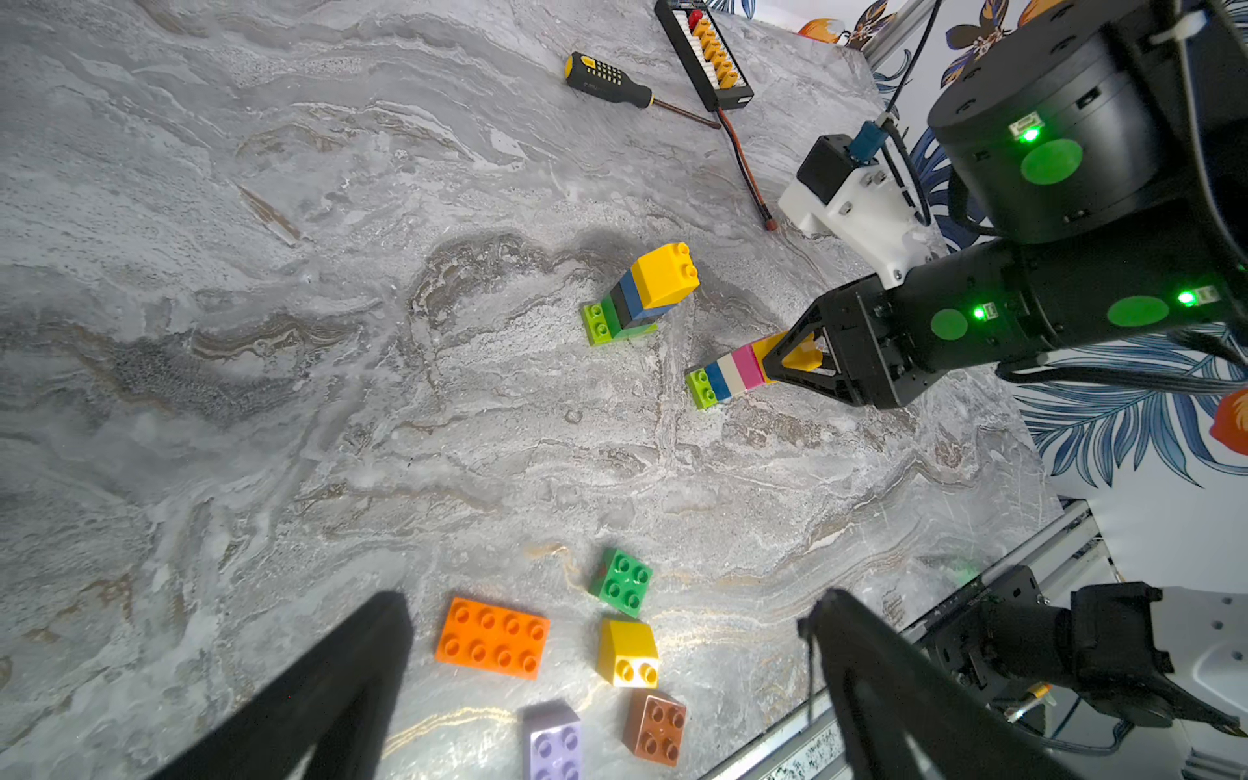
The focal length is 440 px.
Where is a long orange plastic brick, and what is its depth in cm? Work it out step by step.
Position in the image: (491, 637)
Edges: (444, 628), (543, 652)
Apparent span = sqrt((543 - 444)**2 + (652 - 628)**2) = 102 px
Actual span ~ 6.3 cm
Depth = focal length * actual span / apparent span = 440 * 6.3 / 102 = 27.2 cm
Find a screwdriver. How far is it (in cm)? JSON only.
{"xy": [600, 79], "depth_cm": 42.6}
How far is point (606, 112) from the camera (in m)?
0.443
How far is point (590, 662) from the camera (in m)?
0.296
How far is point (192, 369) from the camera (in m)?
0.251
